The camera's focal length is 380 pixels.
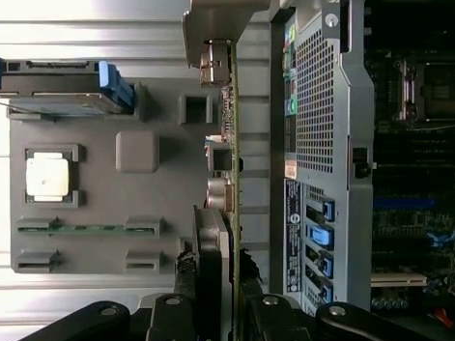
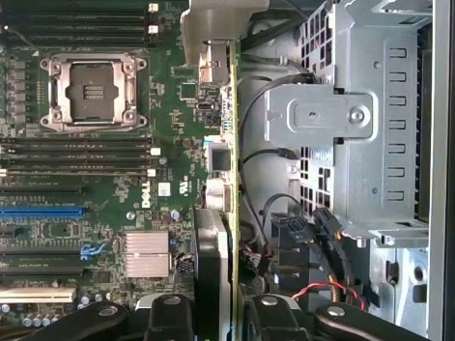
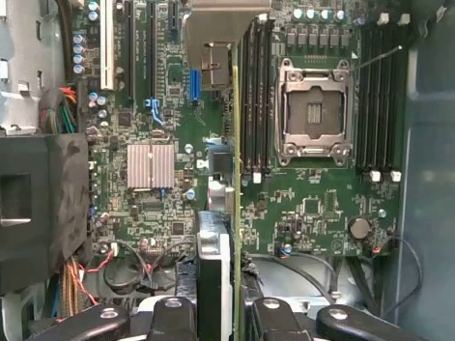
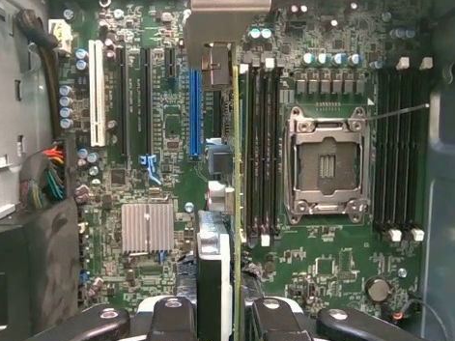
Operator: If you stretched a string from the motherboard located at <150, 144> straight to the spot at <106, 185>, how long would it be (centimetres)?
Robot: 5.3
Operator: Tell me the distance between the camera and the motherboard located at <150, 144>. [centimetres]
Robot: 32.2
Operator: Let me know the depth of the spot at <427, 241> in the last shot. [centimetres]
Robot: 35.5
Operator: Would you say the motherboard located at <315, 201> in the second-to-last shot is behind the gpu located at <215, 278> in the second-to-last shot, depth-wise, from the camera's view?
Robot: yes
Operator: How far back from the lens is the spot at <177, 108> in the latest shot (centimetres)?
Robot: 32.3
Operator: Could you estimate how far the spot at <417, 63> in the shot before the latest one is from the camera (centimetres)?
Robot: 37.2
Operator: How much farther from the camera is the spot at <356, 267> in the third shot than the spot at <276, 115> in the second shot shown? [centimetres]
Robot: 11.2
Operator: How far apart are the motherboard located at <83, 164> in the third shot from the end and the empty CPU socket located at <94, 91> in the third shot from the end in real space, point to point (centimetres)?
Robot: 7.2
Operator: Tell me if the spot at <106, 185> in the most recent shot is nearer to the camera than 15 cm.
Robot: no
